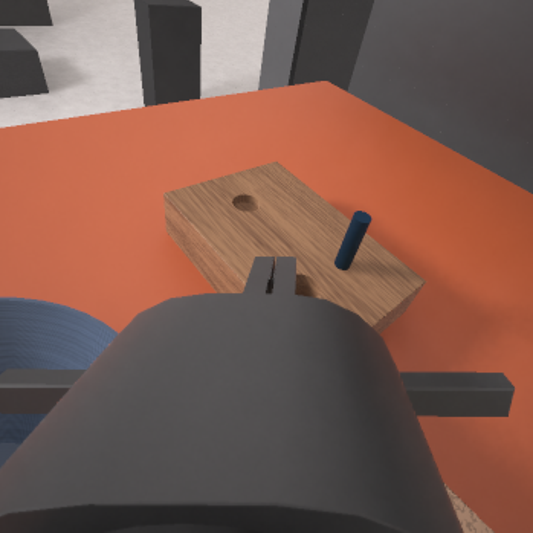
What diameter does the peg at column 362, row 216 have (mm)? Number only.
12
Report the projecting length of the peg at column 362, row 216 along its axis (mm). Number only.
46
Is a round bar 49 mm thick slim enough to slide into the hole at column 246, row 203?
no
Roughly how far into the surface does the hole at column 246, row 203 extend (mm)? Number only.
8
